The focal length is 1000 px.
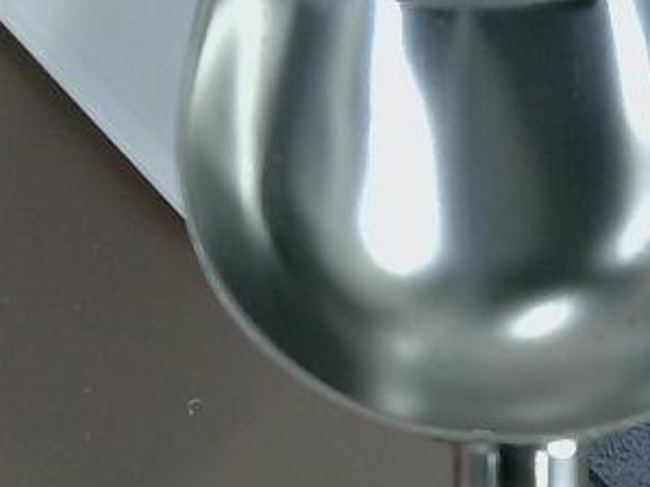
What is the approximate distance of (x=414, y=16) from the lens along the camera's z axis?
0.477 feet

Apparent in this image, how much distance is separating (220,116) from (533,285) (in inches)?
2.06

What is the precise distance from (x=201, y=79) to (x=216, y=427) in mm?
183

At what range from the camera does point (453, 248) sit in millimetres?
134

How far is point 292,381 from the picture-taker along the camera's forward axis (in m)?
0.316

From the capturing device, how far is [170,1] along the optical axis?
0.327m

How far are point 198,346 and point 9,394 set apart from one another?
0.060 metres

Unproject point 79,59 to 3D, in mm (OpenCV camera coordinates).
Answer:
(-77, -58, 328)

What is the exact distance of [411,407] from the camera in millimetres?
130

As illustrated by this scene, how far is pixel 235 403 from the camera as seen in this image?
1.042 feet

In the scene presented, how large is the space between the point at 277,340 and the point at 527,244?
0.120ft

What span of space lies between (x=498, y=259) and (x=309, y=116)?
34 mm

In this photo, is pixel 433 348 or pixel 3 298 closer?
pixel 433 348

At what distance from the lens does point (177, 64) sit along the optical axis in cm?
32.5

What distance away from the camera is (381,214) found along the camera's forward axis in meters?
0.138

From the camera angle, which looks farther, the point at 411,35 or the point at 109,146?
the point at 109,146

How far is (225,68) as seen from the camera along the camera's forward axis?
15.2cm

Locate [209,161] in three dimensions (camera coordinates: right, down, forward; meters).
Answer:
(-0.016, -0.012, 0.148)

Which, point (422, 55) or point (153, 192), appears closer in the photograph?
point (422, 55)

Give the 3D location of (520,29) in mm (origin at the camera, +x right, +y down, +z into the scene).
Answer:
(28, -31, 143)
